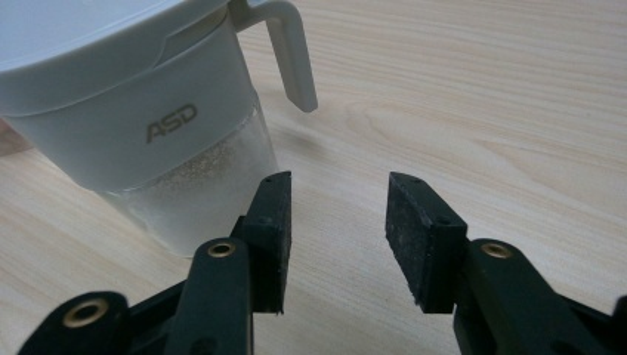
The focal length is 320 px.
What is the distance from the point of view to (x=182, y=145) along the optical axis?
10.8 cm

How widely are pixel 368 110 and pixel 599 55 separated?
170 mm

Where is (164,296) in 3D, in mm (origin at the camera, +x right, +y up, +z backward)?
(-31, -25, -67)

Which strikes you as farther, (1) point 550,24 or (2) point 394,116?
(1) point 550,24

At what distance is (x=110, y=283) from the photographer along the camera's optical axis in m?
0.161

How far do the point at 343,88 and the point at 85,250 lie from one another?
18.8cm

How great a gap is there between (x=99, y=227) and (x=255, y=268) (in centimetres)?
15.0

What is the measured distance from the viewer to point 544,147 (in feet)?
0.606

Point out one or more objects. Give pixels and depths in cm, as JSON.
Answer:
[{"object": "small handle", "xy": [289, 51], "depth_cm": 15.2}]

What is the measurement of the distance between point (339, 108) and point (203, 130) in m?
0.124

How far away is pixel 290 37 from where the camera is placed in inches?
5.77

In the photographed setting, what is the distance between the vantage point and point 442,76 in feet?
0.746

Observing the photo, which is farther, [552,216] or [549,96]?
[549,96]

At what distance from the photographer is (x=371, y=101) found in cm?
21.9

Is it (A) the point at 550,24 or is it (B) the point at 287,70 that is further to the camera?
(A) the point at 550,24

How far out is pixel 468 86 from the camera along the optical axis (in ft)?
0.717

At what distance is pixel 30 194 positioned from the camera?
0.199 m

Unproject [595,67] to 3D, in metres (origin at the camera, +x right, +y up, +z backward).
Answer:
(0.194, 0.076, -0.219)
